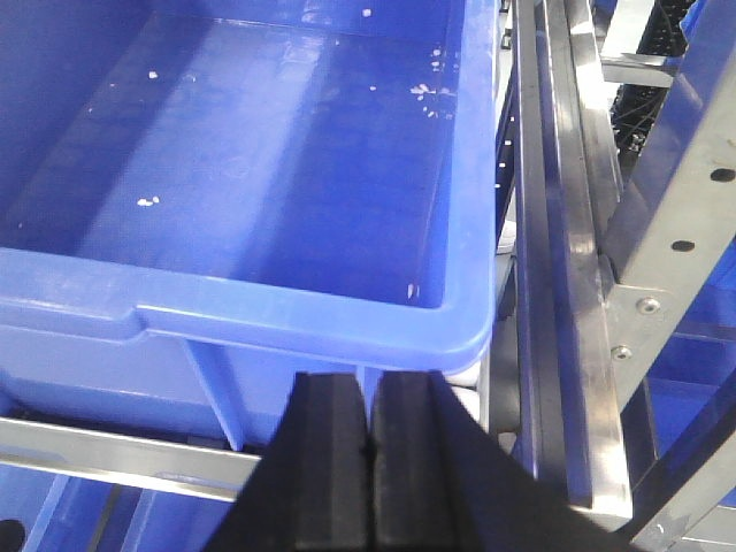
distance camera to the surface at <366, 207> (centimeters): 44.9
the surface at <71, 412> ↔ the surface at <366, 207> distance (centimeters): 24.5
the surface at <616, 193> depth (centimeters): 45.6
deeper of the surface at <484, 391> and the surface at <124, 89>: surface at <124, 89>
